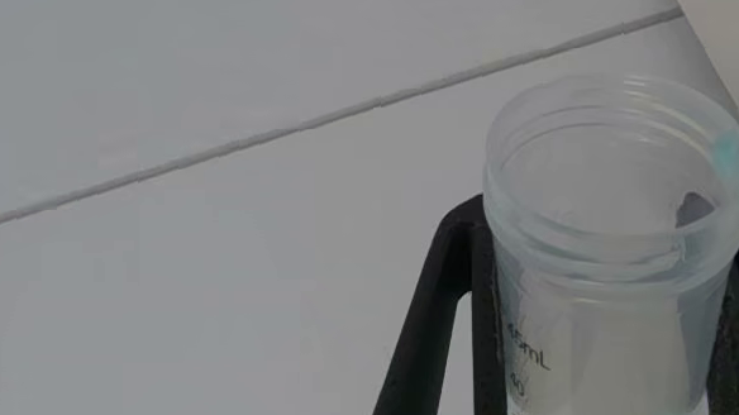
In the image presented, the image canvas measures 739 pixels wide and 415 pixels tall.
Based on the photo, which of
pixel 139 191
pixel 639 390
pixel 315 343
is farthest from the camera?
pixel 139 191

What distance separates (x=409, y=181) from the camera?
0.397 metres

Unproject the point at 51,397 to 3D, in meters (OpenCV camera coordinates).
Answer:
(-0.132, 0.082, 0.375)

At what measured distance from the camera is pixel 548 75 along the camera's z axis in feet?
1.352

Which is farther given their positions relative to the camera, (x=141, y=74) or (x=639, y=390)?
(x=141, y=74)

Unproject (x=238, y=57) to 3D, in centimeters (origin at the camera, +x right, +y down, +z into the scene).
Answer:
(-6.2, -7.5, 43.6)

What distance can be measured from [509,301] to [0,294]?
33.9 centimetres

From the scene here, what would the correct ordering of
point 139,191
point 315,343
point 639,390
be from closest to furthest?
point 639,390
point 315,343
point 139,191

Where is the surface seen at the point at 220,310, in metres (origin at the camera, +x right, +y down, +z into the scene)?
(-0.064, 0.047, 0.382)

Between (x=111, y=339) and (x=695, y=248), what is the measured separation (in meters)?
0.325

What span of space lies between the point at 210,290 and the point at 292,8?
15.5cm

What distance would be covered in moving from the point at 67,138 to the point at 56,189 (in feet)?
0.087

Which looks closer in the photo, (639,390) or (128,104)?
(639,390)

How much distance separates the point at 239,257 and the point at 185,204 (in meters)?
0.038

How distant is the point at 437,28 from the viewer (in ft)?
1.413

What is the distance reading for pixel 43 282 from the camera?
15.67 inches

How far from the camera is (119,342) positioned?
382 mm

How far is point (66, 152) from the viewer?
1.387 feet

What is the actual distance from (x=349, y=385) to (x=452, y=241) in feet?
0.823

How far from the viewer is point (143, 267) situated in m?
0.395

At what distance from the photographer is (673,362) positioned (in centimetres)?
10.4

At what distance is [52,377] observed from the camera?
1.241 feet

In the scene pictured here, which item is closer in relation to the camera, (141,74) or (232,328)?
(232,328)
